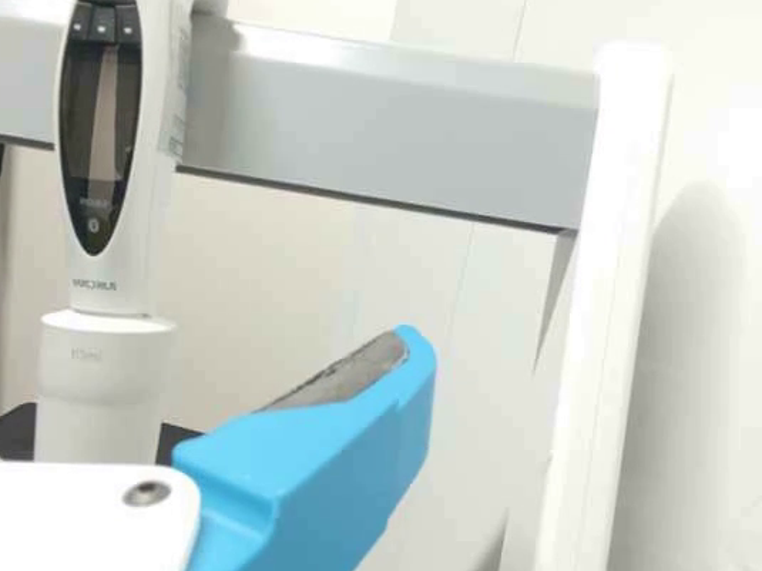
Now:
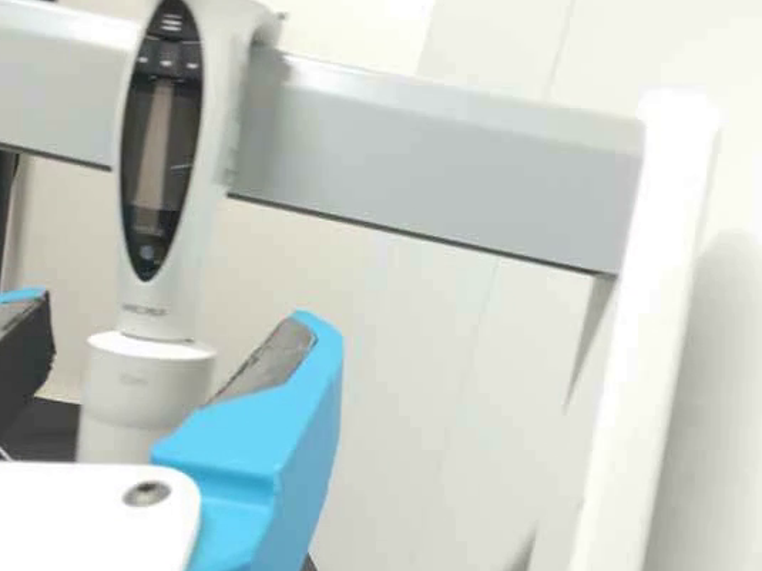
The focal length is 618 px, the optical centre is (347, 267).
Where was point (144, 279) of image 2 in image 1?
[93, 253]
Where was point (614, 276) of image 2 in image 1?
[574, 232]
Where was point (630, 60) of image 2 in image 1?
[591, 20]
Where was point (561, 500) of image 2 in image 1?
[530, 461]
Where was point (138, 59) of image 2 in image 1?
[72, 26]
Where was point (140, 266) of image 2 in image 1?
[87, 240]
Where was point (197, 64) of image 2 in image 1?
[133, 29]
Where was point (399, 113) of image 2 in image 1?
[349, 75]
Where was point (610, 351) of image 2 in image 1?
[571, 307]
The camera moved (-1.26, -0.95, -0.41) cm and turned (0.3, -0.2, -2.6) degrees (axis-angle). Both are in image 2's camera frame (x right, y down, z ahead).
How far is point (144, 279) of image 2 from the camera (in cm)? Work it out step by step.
Same point in image 1: (93, 253)
Lens distortion: small
Without the rotation = (93, 253) rotated by (-0.3, 0.2, 2.6) degrees = (96, 245)
Parallax in x = 96 − 144 = -48 px
Pixels from centre = 96 − 347 = -251 px
Depth = (focal length × move right − pixels from centre × move ahead) / parallax = (618 × (-1.26) − (-251) × (-0.41)) / (-48) = (-778.68 − 102.91) / (-48) = -881.59 / (-48) = 18.4 cm
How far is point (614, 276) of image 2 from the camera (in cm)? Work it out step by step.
Same point in image 1: (574, 232)
Lens distortion: small
Without the rotation = (574, 232) rotated by (-0.3, 0.2, 2.6) degrees = (578, 246)
Parallax in x = 578 − 614 = -36 px
Pixels from centre = 578 − 347 = 231 px
Depth = (focal length × move right − pixels from centre × move ahead) / parallax = (618 × (-1.26) − 231 × (-0.41)) / (-36) = (-778.68 − (-94.71)) / (-36) = -683.97 / (-36) = 19.0 cm
